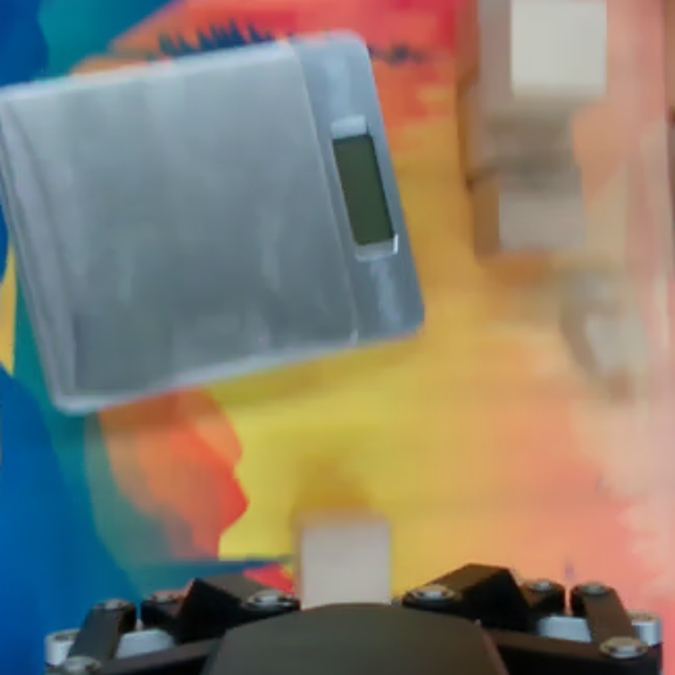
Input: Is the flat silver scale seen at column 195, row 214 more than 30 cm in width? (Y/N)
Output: N
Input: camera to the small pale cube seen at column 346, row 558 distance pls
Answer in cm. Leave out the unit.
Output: 29.6
